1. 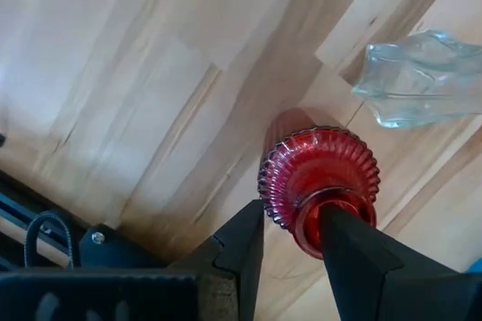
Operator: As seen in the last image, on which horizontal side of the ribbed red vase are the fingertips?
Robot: left
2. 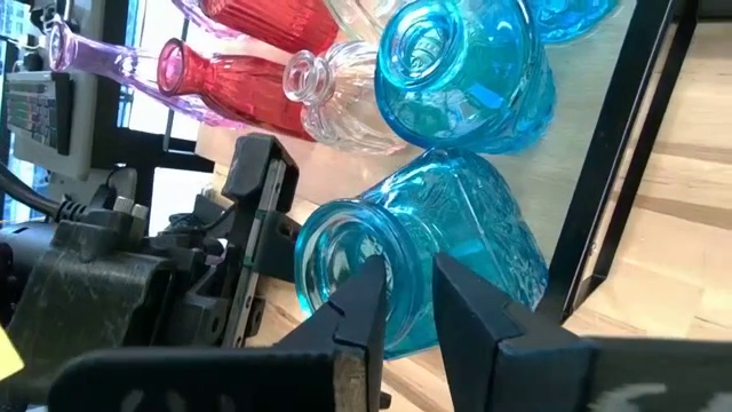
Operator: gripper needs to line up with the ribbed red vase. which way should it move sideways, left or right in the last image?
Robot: left
